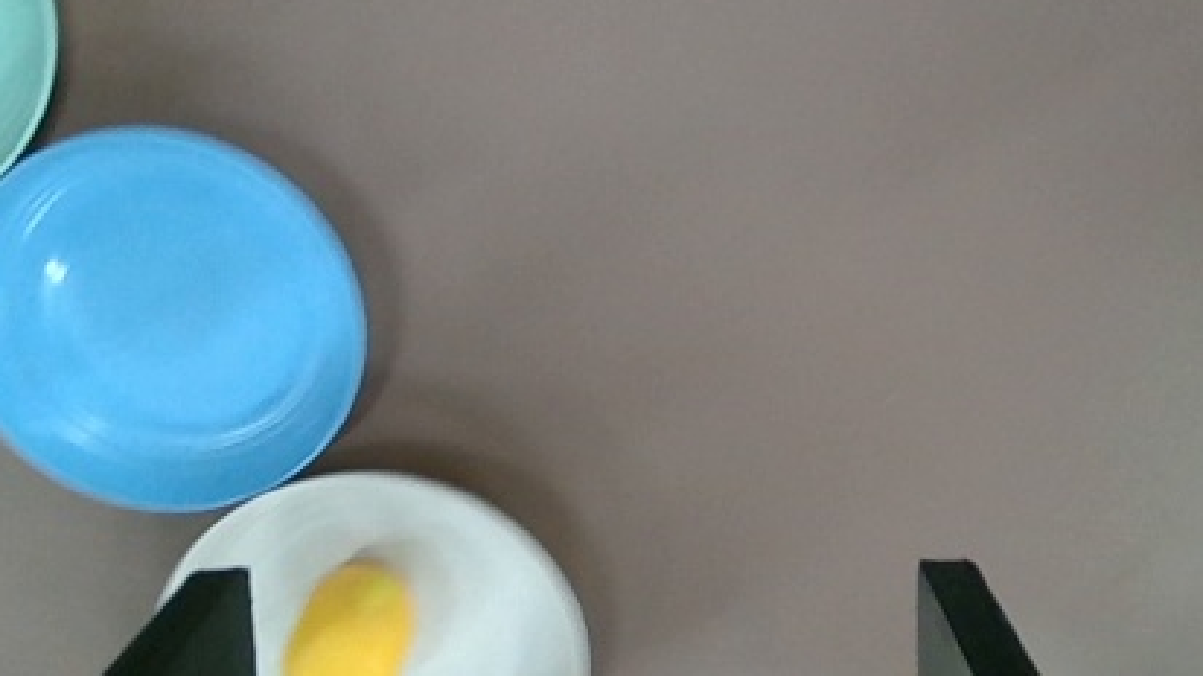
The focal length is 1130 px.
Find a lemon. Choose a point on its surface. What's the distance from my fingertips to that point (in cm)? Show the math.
Where the fingertips would meet: at (585, 581), depth ≈ 16.4 cm
Lemon: at (350, 645), depth ≈ 53.9 cm
Forward = object depth − fingertip depth = 53.9 − 16.4 = 37.5 cm
Right of the fingertips ≈ -13.8 cm
Down from the fingertips ≈ 16.9 cm
Straight-line distance = √(forward² + right² + down²) = √(37.5² + (-13.8)² + 16.9²) = 43.4 cm
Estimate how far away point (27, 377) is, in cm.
54.5
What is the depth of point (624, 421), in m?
0.584
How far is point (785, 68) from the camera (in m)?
0.536
